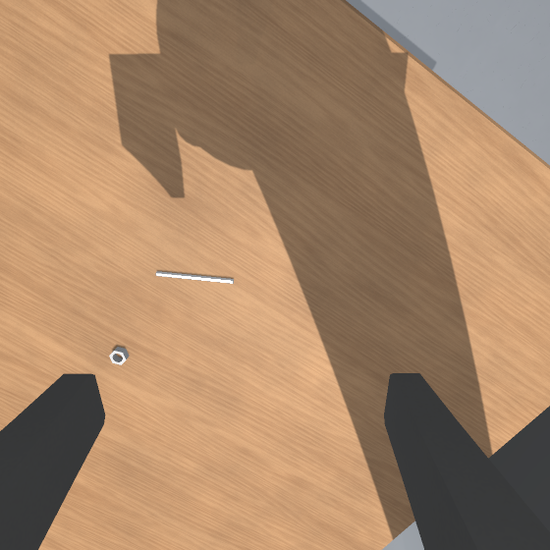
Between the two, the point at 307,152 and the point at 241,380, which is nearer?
the point at 307,152

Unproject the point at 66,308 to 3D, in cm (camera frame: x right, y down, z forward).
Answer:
(-13.1, 2.1, 22.8)

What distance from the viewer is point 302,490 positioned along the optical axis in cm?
27.0

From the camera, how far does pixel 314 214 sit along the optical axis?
20.2cm

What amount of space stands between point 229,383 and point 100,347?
87 mm

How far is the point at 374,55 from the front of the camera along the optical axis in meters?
0.175

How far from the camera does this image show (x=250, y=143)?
0.191 metres

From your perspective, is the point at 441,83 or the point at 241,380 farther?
the point at 241,380

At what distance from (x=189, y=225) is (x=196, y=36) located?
0.093m

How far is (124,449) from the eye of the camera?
0.867ft

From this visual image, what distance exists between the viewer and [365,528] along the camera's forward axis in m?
0.280

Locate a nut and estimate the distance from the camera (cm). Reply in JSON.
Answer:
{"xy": [116, 357], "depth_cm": 23.6}

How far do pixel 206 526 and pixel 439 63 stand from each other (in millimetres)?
1021

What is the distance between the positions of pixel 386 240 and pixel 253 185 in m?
0.080

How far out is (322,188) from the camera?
19.7cm

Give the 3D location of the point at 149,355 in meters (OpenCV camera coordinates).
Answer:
(-0.082, 0.052, 0.237)

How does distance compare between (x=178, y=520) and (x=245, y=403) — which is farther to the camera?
(x=178, y=520)

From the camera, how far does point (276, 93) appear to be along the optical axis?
0.183 meters
